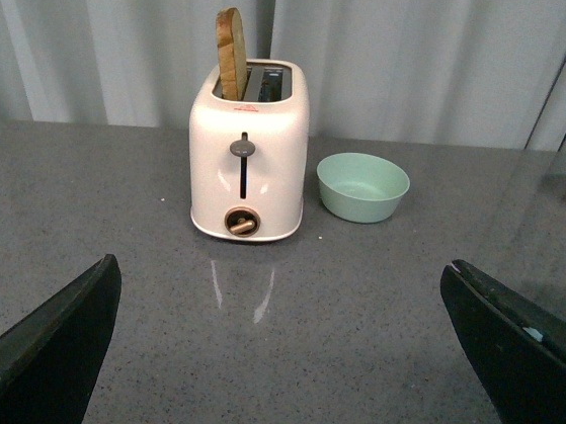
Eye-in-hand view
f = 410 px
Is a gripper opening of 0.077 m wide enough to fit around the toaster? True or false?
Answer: False
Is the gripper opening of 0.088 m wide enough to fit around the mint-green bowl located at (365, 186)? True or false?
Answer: False
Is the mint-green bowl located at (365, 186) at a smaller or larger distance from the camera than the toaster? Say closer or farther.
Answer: Farther
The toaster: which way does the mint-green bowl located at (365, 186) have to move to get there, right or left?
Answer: Left
